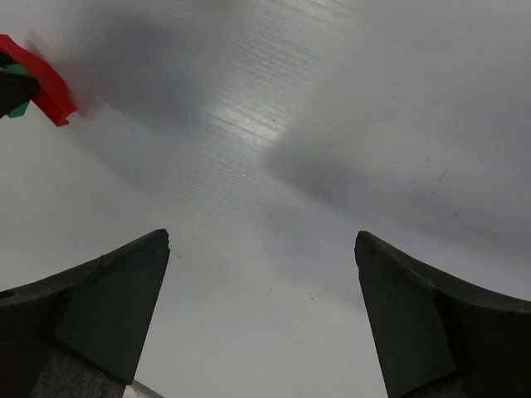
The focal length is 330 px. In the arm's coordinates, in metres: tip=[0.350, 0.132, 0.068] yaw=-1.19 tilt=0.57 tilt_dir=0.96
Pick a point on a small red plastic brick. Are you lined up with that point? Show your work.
Small red plastic brick: at (52, 99)
Going straight down, the gripper lands at: (294, 193)
Gap right in the picture ≈ -0.158 m
Gap up in the picture ≈ 0.052 m
Picture right, in the arm's axes = (cos(yaw), sin(yaw)) = (cos(-1.19), sin(-1.19)) = (0.372, -0.928)
Picture up, in the arm's axes = (-sin(yaw), cos(yaw)) = (0.928, 0.372)
Move = gap right * picture right + gap up * picture up = -0.158 * (0.372, -0.928) + 0.052 * (0.928, 0.372) = (-0.011, 0.166) m
Goal = tip + move = (0.350, 0.132) + (-0.011, 0.166) = (0.339, 0.298) m
Distance to move = sqrt((-0.011)^2 + 0.166^2) = 0.166 m
Lined up (within 0.02 m)? 0.166 >= 0.02, so no
